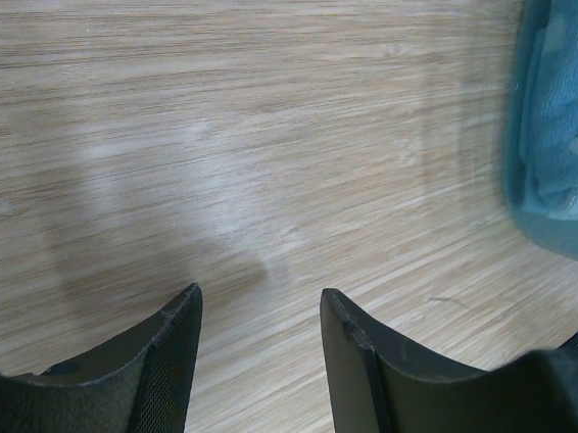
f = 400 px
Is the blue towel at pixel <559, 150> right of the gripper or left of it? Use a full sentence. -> Relative to the gripper, the blue towel at pixel <559, 150> is on the right.
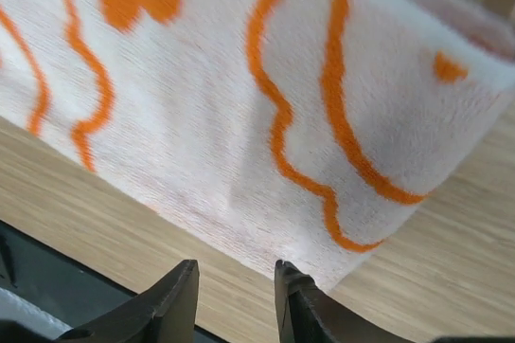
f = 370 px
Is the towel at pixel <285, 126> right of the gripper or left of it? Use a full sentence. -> Relative to the gripper, the towel at pixel <285, 126> is on the right.
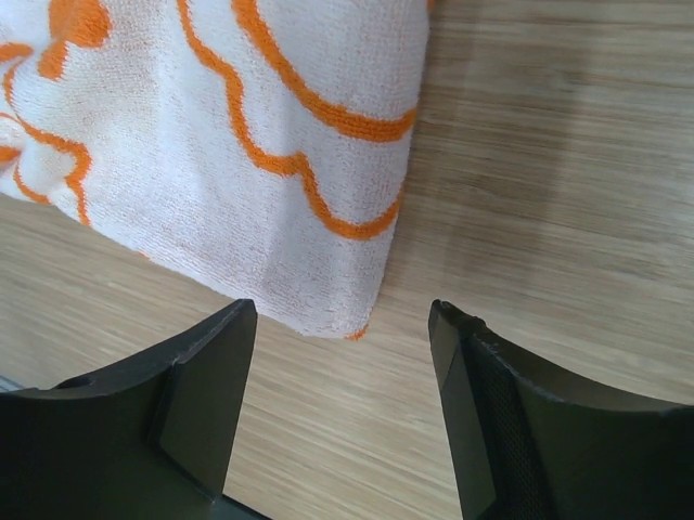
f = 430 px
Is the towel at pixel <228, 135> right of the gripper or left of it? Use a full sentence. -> Relative to the gripper, the towel at pixel <228, 135> is on the left.
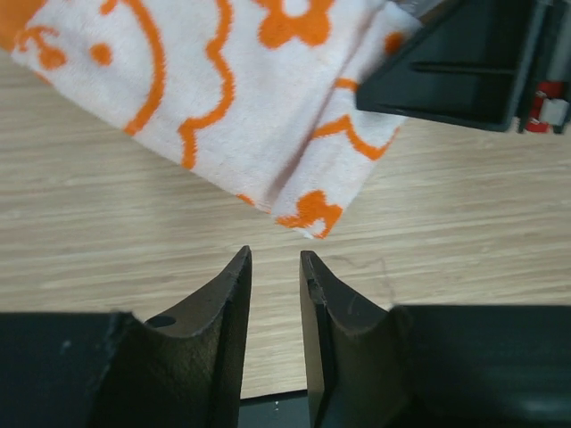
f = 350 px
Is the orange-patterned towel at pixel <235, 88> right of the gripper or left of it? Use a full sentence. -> Relative to the gripper, the orange-patterned towel at pixel <235, 88> is on the left.
